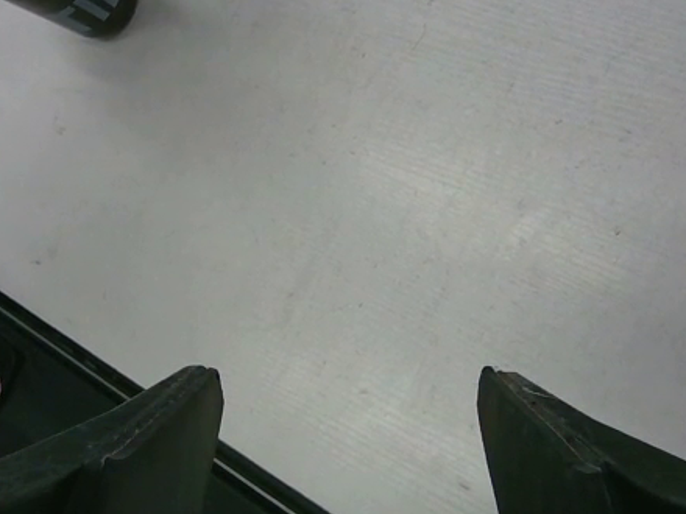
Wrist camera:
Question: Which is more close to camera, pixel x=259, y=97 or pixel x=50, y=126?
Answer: Pixel x=259, y=97.

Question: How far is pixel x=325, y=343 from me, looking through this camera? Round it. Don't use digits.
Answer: Fifteen inches.

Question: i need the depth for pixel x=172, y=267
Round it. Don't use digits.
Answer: Seventeen inches.

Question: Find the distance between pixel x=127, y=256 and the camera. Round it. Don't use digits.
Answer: Eighteen inches.

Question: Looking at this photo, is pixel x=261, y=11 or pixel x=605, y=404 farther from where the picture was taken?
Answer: Pixel x=261, y=11.

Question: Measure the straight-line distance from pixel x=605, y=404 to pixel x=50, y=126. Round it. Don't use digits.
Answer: Eighteen inches.

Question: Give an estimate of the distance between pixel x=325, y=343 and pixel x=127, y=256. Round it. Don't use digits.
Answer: Seven inches.

